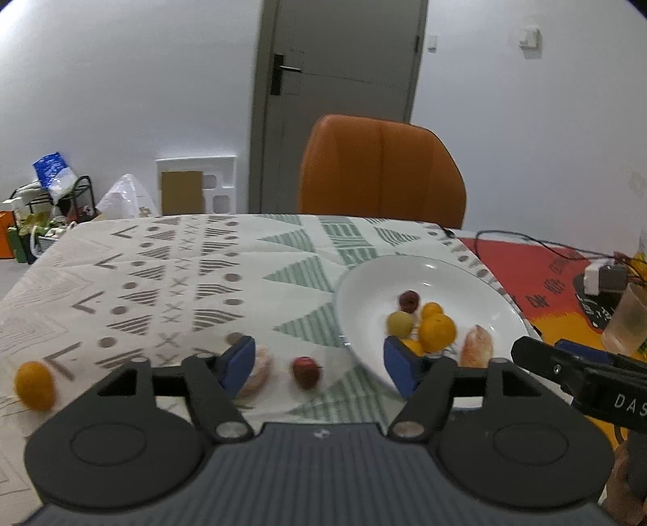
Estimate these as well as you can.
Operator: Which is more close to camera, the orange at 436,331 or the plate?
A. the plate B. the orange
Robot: B
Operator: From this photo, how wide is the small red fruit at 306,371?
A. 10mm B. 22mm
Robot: B
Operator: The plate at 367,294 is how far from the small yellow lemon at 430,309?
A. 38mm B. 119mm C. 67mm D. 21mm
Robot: C
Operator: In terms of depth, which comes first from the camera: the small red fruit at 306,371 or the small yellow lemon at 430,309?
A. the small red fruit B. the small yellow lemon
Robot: A
